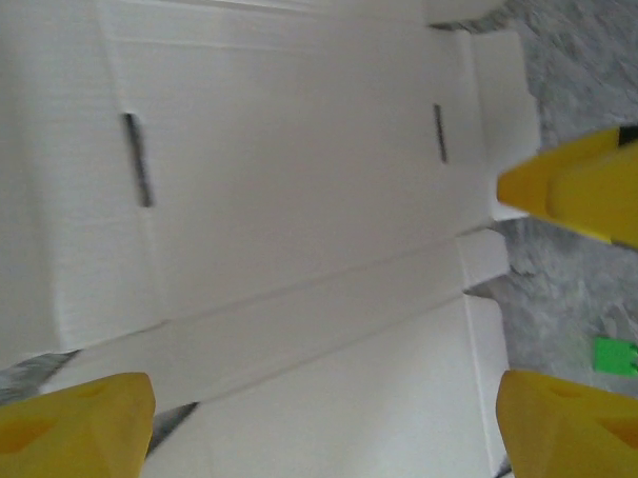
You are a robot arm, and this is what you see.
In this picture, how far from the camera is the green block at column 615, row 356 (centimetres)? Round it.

Around 38 cm.

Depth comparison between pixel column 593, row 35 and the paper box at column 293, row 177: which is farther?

That's pixel column 593, row 35.

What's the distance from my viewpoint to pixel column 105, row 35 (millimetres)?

Maybe 174 mm.

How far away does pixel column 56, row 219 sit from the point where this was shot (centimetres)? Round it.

Maybe 16 cm.

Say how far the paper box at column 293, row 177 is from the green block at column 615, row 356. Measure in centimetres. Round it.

It's about 36 cm.

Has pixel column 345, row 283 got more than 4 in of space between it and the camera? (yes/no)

yes

